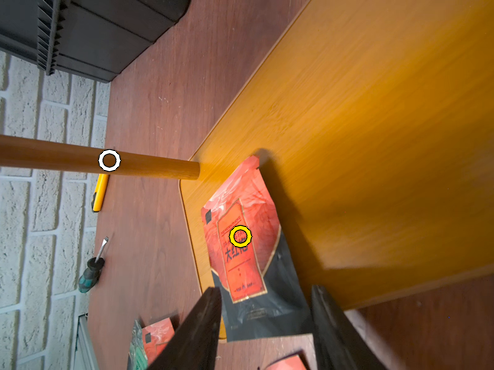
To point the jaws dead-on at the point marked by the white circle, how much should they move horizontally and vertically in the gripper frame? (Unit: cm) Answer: 10.2 to the left; 4.0 up
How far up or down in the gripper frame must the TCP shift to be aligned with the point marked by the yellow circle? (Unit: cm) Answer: 0.5 up
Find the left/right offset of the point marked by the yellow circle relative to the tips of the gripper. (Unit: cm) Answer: 1.7 to the left
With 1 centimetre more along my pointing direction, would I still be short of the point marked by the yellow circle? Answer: Yes.
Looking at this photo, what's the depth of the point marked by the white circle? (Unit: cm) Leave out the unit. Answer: 13.2
